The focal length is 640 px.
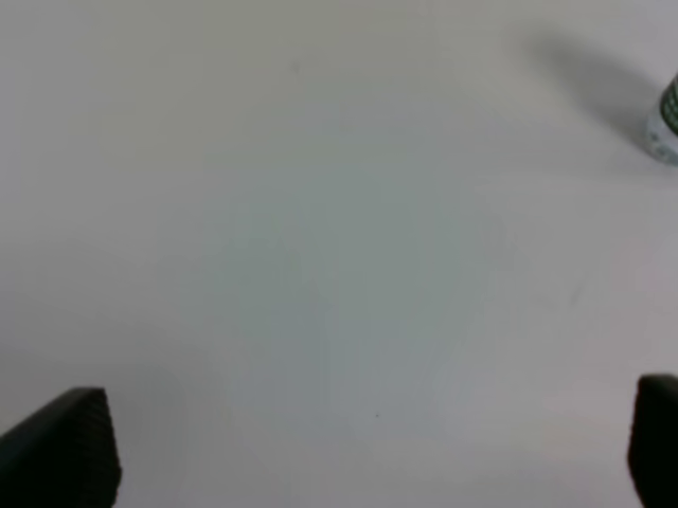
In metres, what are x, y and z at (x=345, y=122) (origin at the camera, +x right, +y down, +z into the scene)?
(0.006, -0.086, 0.433)

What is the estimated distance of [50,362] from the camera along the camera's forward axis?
1.092ft

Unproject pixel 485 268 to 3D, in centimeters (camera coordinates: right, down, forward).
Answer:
(8.7, 1.1, 37.8)

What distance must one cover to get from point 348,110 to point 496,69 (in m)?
0.12

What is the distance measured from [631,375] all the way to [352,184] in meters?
0.19

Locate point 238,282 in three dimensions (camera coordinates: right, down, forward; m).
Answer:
(-0.056, 0.018, 0.364)

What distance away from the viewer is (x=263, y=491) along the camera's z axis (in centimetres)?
30.5

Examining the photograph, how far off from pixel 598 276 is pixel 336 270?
15.3 cm

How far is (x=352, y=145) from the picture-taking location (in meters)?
0.42

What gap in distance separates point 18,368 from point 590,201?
0.34 metres

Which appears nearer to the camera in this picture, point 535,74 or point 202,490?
point 202,490

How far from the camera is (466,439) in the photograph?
0.32 metres

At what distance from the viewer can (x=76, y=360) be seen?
334mm

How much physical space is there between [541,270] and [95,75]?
31.9cm

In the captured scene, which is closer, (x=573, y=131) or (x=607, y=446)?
(x=607, y=446)

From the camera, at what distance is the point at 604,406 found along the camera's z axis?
338 millimetres

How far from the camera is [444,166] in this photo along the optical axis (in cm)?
41.7

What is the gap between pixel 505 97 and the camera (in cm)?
45.3

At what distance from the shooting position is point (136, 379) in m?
0.33

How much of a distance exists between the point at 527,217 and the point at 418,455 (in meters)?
0.17
